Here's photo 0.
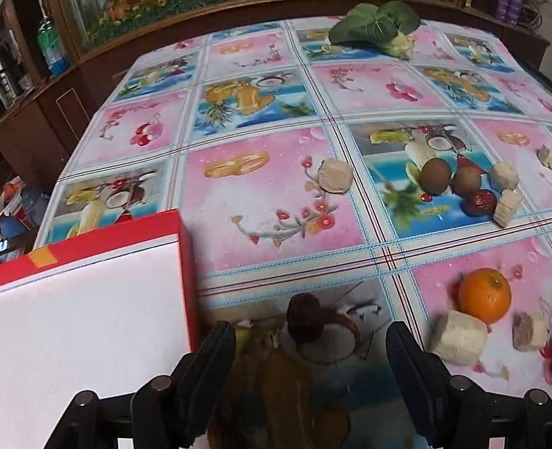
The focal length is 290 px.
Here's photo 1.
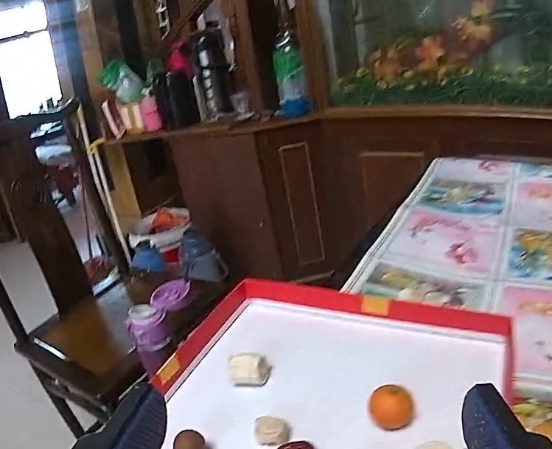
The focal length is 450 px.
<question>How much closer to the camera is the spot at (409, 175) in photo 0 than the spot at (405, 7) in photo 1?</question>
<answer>1167 millimeters</answer>
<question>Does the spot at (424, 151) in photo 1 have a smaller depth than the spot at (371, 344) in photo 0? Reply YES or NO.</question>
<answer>NO</answer>
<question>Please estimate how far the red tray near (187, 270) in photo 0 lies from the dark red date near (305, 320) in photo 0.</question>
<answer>69 millimeters</answer>
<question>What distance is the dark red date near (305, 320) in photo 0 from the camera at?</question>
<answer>136 millimeters</answer>
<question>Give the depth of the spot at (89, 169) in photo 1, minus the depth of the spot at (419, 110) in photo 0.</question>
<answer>901 millimeters</answer>
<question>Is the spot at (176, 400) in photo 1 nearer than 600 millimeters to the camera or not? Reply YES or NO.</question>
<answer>YES</answer>
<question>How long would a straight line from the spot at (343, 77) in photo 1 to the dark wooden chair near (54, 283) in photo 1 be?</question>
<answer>1187 millimeters</answer>
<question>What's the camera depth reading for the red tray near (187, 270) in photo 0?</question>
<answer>151 millimeters</answer>
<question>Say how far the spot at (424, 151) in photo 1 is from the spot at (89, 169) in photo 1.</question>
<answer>1055 millimeters</answer>
